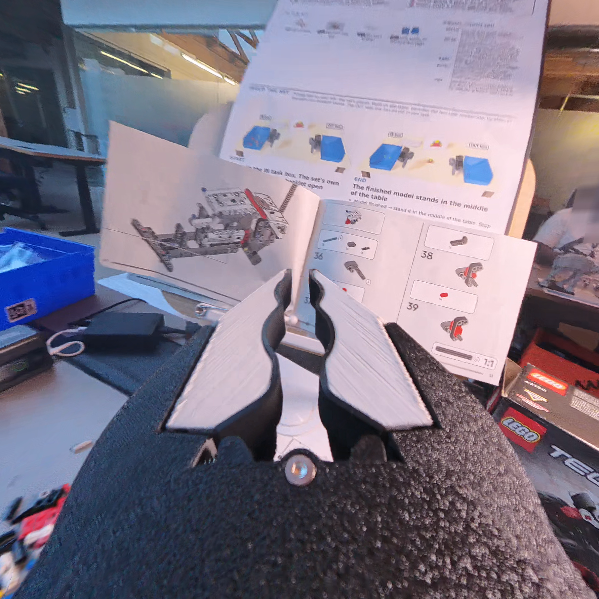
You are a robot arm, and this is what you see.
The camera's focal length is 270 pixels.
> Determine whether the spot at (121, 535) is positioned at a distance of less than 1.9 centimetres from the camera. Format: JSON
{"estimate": false}
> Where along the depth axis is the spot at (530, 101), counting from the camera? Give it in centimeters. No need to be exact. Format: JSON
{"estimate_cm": 24}
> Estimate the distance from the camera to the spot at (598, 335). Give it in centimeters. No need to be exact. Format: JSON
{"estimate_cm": 134}
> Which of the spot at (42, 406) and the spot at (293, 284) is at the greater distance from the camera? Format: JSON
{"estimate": "spot at (42, 406)"}
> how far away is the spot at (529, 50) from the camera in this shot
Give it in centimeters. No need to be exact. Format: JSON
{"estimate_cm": 25}
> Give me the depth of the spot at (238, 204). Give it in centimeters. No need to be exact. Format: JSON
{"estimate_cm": 25}
